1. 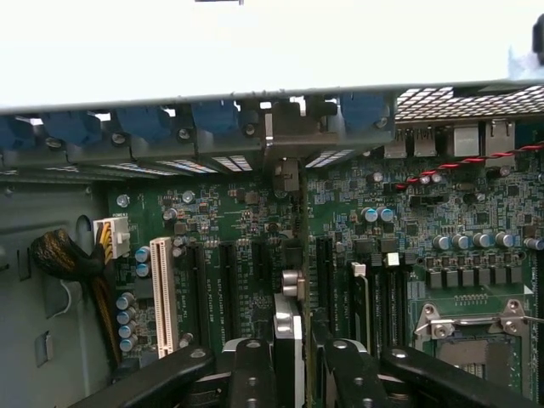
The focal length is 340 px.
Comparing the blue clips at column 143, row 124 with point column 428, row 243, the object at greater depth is point column 428, row 243.
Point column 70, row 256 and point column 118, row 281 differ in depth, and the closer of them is point column 70, row 256.
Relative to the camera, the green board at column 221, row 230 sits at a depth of 8.5 in.
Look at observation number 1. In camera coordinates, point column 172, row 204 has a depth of 8.5 in.
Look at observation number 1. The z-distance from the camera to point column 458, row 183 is 8.5 in.
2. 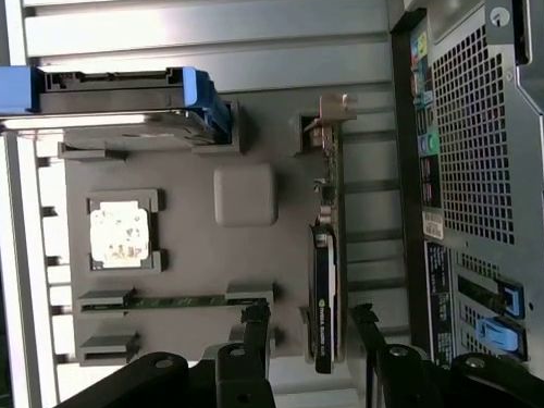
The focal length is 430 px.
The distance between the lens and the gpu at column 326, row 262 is 10.4 in.
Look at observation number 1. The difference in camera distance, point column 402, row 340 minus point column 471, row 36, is 6.1 in.
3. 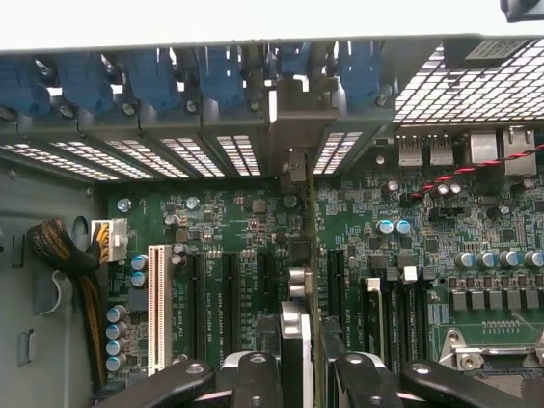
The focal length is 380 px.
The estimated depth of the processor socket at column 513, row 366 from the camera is 8.4 in.
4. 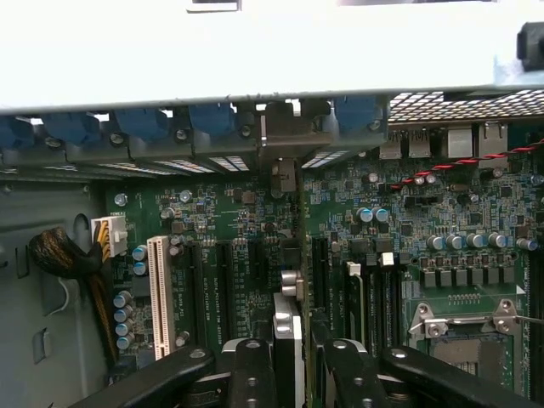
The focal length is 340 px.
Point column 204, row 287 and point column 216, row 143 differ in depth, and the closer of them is point column 216, row 143.
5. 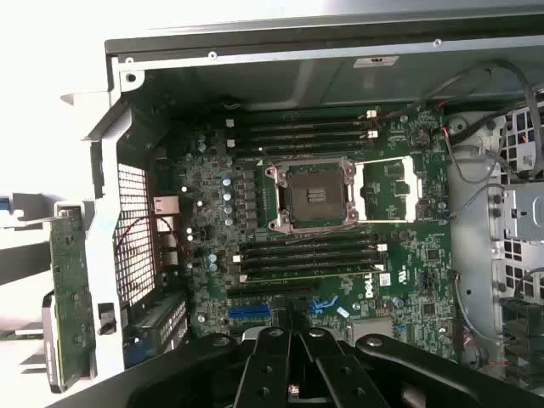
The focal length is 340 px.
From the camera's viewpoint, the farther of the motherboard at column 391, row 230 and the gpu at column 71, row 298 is the motherboard.
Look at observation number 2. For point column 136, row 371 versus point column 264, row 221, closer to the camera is point column 136, row 371.
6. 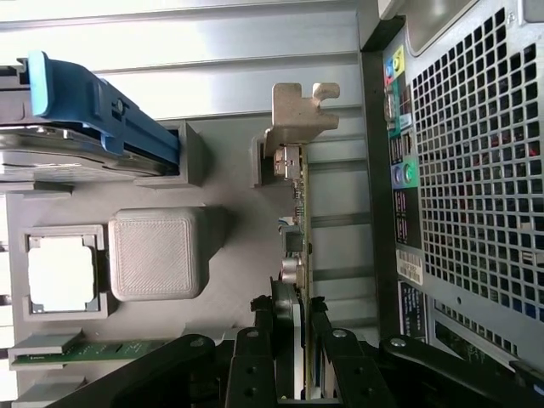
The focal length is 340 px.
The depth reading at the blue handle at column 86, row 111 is 3.7 in.
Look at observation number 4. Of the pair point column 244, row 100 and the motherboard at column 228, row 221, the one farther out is the motherboard at column 228, row 221.
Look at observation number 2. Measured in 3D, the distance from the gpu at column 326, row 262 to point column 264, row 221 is 3.1 in.
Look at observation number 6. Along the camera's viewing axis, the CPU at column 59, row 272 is 8.9 in out.
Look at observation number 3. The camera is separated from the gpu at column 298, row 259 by 6.6 in.
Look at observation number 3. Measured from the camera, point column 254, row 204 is 9.0 in away.
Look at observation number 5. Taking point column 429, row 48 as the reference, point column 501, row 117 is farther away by 6.0 in.
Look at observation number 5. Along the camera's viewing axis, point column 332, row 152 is 13.9 in out.
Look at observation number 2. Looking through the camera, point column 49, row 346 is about 14.0 in away.
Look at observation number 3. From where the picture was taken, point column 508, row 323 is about 8.6 in away.
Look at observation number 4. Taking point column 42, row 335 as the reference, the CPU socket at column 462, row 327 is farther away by 2.3 in.
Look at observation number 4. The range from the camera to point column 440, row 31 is 2.6 in.
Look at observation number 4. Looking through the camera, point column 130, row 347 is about 8.6 in away.
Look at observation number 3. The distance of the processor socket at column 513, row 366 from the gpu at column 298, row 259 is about 6.0 in.
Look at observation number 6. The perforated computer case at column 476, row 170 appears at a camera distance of 5.6 in.
